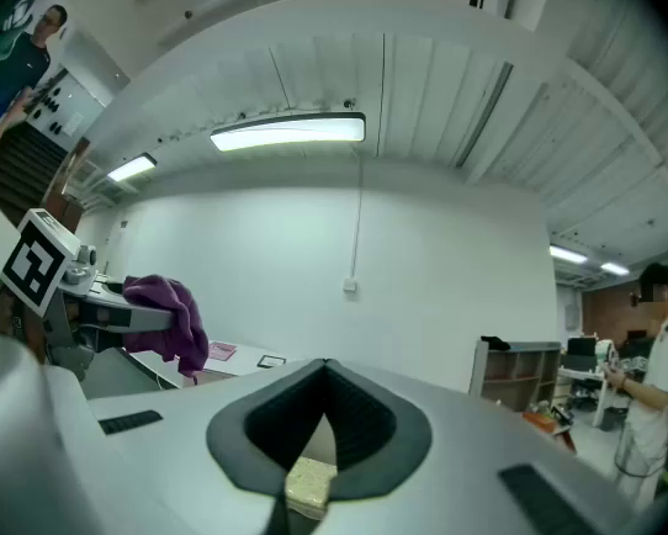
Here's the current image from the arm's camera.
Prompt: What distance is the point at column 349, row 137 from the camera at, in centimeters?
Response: It's about 107.9 centimeters away.

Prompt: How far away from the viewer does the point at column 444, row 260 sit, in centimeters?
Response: About 128.4 centimeters from the camera.

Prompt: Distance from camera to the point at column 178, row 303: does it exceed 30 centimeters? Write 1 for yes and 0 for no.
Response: 0

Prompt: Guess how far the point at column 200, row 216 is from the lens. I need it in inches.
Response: 66.9 inches, roughly.

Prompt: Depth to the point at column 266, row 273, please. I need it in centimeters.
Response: Around 142.7 centimeters.

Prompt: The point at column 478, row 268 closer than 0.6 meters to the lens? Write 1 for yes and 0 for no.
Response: 0

